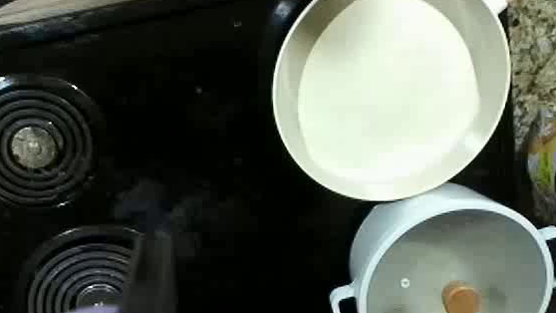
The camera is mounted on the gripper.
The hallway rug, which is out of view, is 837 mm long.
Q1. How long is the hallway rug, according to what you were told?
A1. The hallway rug is 837 mm long.

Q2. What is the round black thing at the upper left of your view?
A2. It is a coil burner.

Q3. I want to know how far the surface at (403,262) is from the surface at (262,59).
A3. The surface at (403,262) and the surface at (262,59) sit about 34.6 cm from each other.

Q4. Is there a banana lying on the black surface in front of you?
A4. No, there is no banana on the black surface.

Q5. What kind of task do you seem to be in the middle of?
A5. Handling cookware on a stove

